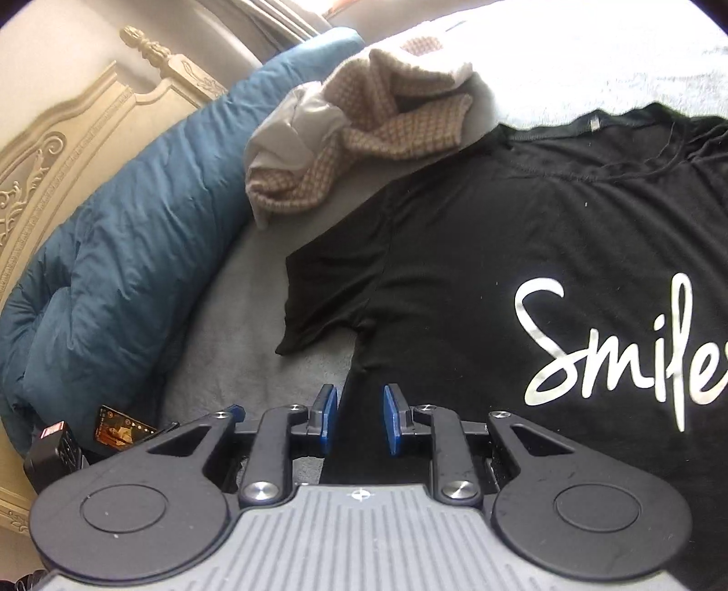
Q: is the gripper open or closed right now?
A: It's open, with a gap between the two blue-tipped fingers.
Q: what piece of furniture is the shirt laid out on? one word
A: Bed
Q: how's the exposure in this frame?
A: Mostly fine, but the top edge is bright and washed out.
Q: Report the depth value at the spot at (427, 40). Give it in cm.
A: 47.6
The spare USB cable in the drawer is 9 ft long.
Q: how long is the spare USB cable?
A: The spare USB cable is 9 ft long.
